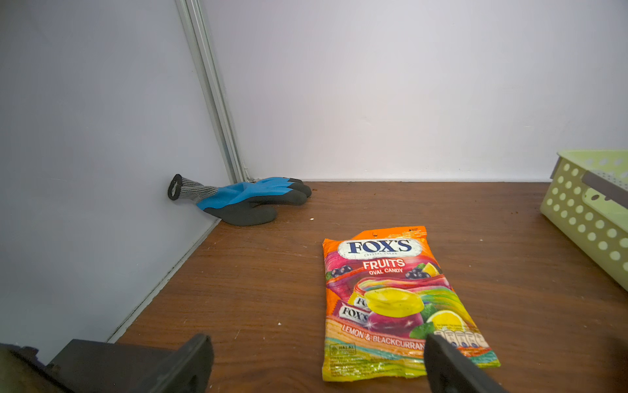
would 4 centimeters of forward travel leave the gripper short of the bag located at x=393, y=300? yes
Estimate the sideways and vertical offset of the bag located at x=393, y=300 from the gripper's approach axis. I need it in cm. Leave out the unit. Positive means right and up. [+7.8, -8.4]
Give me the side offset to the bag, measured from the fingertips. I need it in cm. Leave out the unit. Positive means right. +7.8
